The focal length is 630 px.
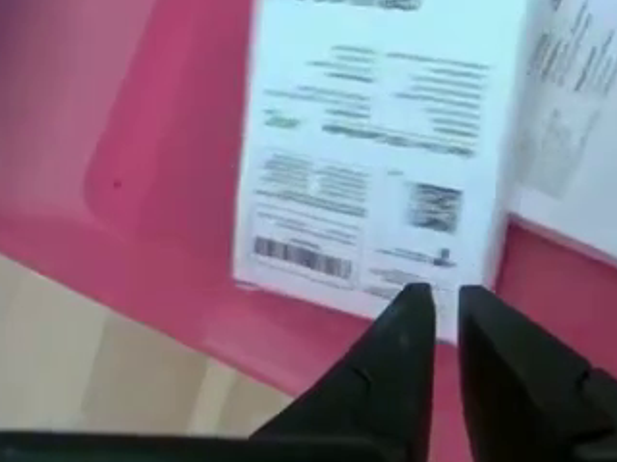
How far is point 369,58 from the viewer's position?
0.186 m

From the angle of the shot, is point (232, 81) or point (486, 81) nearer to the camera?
point (486, 81)

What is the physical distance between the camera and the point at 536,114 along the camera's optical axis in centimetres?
18.1

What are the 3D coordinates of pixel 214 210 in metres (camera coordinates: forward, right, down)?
(0.238, -0.034, -0.008)

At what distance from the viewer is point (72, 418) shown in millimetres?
250

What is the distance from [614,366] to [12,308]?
22.9 cm

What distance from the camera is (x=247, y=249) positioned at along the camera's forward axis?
0.642 ft

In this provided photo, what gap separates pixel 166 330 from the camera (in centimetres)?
16.7

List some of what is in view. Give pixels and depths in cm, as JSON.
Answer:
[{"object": "pink bin", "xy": [45, 149], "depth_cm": 24.6}]

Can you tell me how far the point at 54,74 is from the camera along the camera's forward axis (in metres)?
0.241

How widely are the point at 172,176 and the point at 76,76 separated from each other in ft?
0.175

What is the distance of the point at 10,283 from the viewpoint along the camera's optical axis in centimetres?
27.0

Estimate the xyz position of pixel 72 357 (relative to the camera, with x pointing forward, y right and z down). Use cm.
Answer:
(25.4, -9.0, 4.9)

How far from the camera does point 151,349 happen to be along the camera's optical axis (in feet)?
0.792

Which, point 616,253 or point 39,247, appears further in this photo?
point 39,247

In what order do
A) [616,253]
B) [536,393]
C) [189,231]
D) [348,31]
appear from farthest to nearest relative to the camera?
[189,231] → [348,31] → [616,253] → [536,393]

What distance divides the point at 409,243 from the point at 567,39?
0.261 ft

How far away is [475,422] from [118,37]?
21.9 cm
